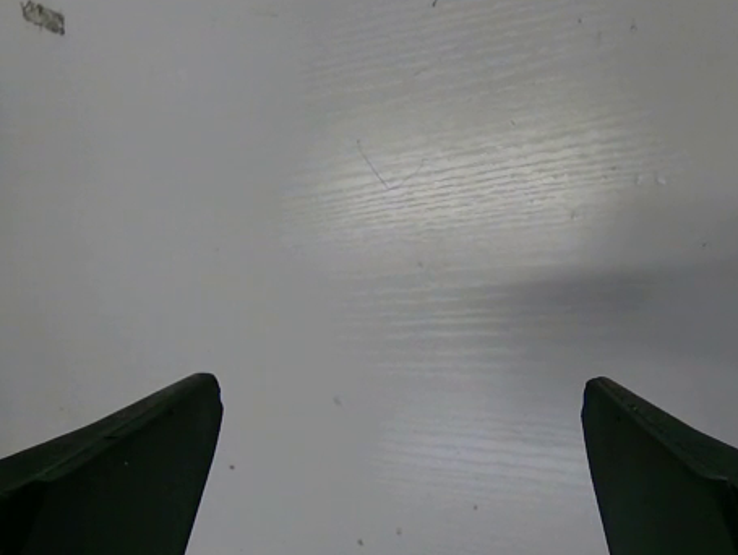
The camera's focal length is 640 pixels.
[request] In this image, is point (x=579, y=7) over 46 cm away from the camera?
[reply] No.
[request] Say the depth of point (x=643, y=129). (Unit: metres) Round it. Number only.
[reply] 0.19
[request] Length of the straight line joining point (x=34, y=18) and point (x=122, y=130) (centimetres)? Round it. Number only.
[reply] 7
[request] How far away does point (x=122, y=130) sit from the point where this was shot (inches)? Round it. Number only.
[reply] 12
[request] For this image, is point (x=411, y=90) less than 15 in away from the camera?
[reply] Yes.
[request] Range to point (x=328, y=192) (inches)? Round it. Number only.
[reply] 10
